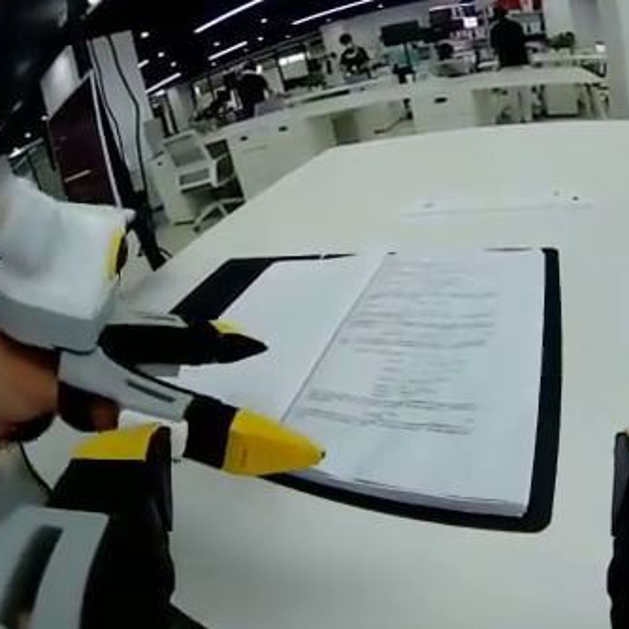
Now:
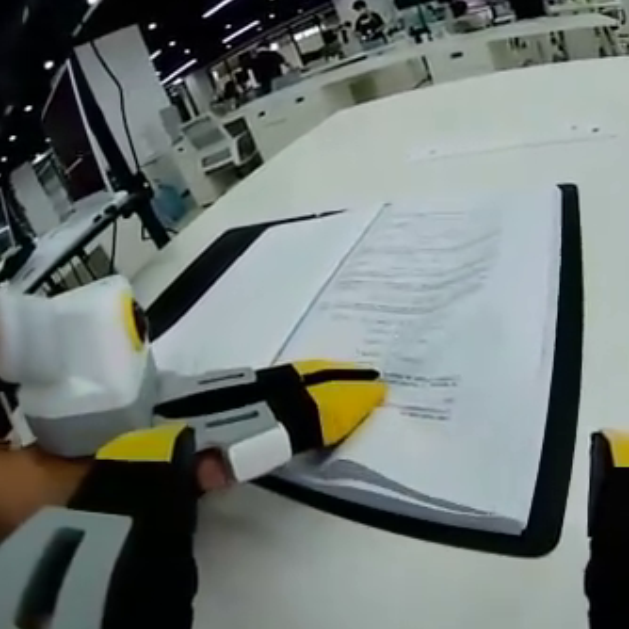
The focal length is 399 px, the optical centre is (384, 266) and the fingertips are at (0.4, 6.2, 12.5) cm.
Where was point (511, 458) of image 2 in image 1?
[509, 461]
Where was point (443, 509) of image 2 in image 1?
[456, 498]
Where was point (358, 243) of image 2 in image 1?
[368, 287]
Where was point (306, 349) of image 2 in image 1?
[331, 376]
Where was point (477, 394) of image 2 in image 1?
[479, 414]
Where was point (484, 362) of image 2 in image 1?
[485, 390]
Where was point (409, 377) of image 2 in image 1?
[422, 401]
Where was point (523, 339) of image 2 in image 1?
[516, 373]
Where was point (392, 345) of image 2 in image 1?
[407, 374]
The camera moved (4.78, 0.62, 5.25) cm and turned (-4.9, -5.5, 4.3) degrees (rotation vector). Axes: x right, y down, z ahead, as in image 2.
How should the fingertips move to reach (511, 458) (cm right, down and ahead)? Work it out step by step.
Match in image 1: (509, 461)
Lens distortion: too large to triangulate
Depth ≈ 15.4 cm
Right of the camera ≈ 5.6 cm
Down from the camera ≈ 8.4 cm
Offset = (right, down, depth) − fingertips = (5.6, 8.4, 15.4) − (0.4, 6.2, 12.5) = (5.2, 2.2, 2.9) cm
Would the fingertips close on that exact spot? no
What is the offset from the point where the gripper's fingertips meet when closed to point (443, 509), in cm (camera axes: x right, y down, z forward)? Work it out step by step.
Match in image 1: (456, 498)
Lens distortion: too large to triangulate
Depth ≈ 14.6 cm
Right of the camera ≈ 2.5 cm
Down from the camera ≈ 10.4 cm
Offset = (right, down, depth) − fingertips = (2.5, 10.4, 14.6) − (0.4, 6.2, 12.5) = (2.1, 4.2, 2.1) cm
Would the fingertips close on that exact spot? no
